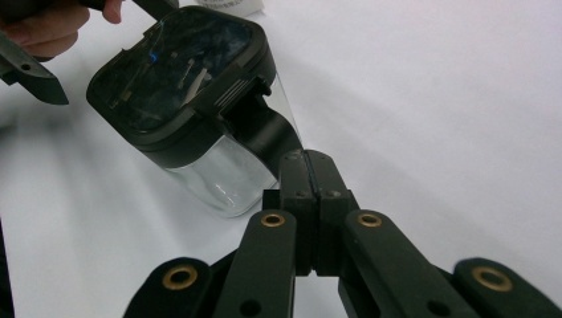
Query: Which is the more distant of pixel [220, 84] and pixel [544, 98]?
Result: Pixel [544, 98]
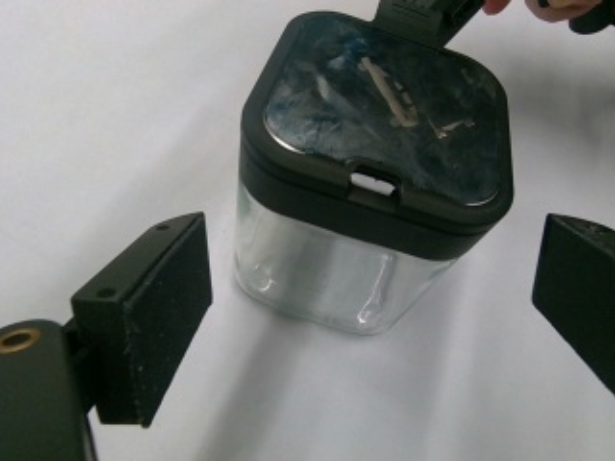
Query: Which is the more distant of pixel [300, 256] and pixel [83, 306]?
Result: Pixel [300, 256]
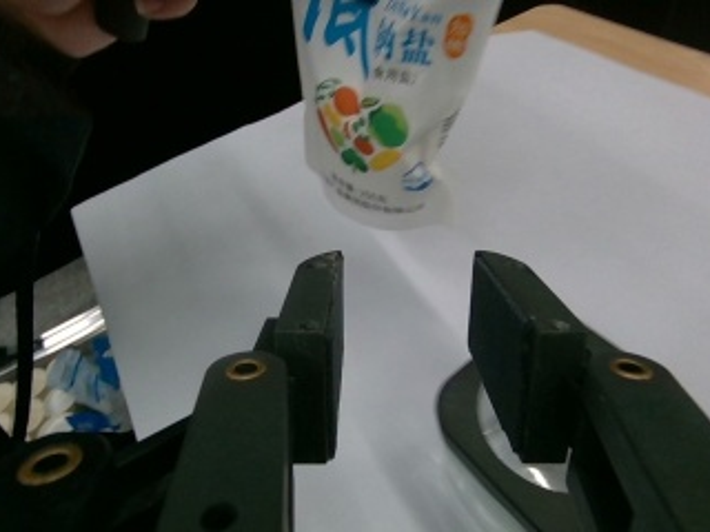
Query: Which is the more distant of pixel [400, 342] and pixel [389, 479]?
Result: Pixel [400, 342]
